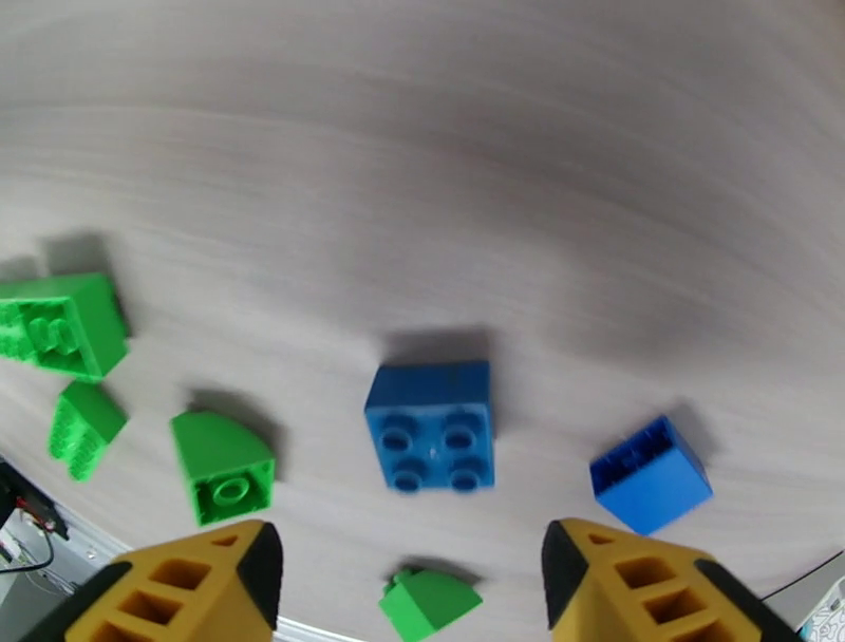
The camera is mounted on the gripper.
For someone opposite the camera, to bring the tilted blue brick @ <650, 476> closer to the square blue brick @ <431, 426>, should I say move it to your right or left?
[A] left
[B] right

[B]

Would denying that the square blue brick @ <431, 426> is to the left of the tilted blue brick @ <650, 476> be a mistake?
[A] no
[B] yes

[B]

